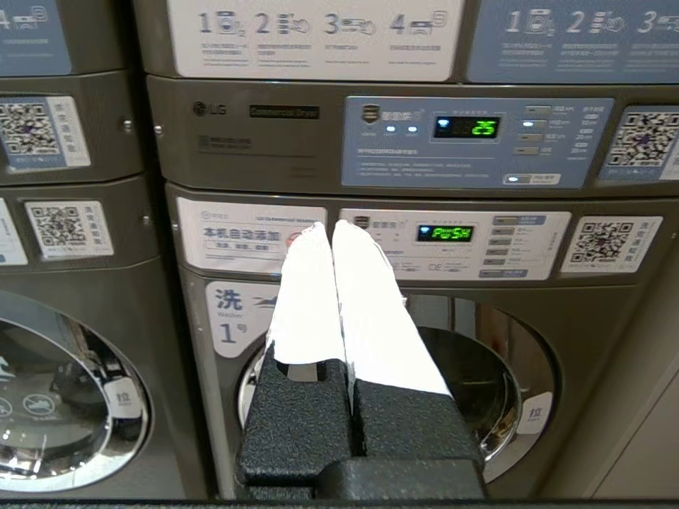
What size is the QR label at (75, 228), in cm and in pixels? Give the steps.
Real size ≈ 9.8 cm
Edge pixels: (34, 230), (107, 227)
Apparent size = √((107 - 34)² + (230 - 227)²) = 73 px
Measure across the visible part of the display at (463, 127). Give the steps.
Real size ≈ 6.8 cm
Edge pixels: (435, 127), (498, 127)
Apparent size = 498 - 435 = 63 px
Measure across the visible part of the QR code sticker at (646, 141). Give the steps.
Real size ≈ 6.4 cm
Edge pixels: (646, 166), (647, 111)
Apparent size = √((647 - 646)² + (166 - 111)²) = 55 px
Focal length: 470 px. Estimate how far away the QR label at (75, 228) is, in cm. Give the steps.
Depth = focal length × real size / apparent size = 470 × 9.8 / 73 = 63.1 cm
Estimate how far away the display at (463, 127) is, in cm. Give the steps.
Depth = focal length × real size / apparent size = 470 × 6.8 / 63 = 50.7 cm
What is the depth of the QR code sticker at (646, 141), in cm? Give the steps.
Depth = focal length × real size / apparent size = 470 × 6.4 / 55 = 54.7 cm
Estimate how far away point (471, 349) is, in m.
0.716
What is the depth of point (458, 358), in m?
0.728
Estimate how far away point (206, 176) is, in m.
0.561
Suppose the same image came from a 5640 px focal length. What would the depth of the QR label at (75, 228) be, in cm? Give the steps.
Depth = focal length × real size / apparent size = 5640 × 9.8 / 73 = 757.2 cm
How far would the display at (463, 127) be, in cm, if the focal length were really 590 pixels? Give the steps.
Depth = focal length × real size / apparent size = 590 × 6.8 / 63 = 63.7 cm
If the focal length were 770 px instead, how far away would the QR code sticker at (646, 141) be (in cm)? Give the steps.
Depth = focal length × real size / apparent size = 770 × 6.4 / 55 = 89.6 cm
